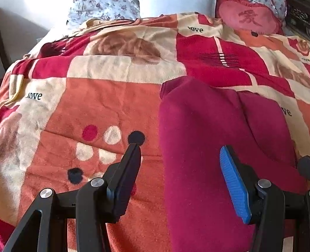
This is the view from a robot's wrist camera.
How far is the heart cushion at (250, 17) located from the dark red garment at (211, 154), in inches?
Approx. 34.2 inches
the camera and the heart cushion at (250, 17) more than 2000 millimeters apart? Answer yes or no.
No
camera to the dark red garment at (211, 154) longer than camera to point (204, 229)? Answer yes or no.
Yes
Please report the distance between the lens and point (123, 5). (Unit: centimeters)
Approx. 75.9 centimeters
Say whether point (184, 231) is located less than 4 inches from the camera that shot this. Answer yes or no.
No
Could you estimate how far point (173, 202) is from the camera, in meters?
Approx. 0.185 meters
